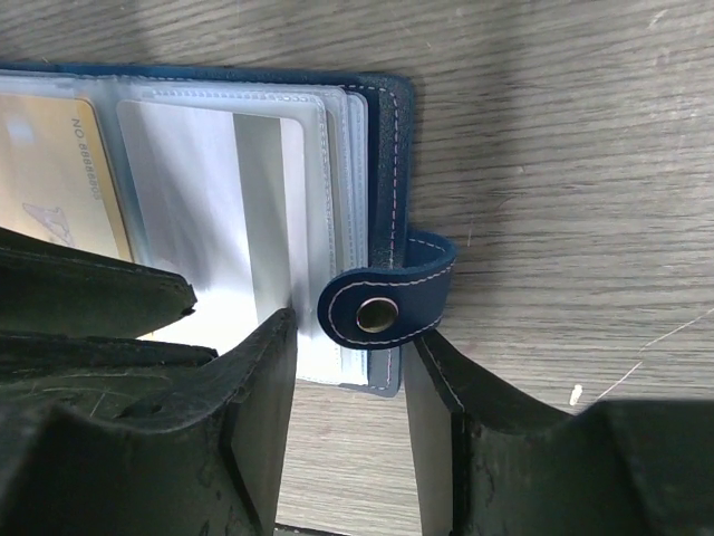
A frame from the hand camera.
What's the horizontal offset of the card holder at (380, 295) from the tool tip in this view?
right 0.8 centimeters
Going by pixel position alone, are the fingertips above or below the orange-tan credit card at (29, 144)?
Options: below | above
below
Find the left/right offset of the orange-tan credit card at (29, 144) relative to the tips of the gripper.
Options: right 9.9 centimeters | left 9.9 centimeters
left 9.9 centimeters
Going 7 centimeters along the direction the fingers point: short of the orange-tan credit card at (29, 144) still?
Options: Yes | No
No
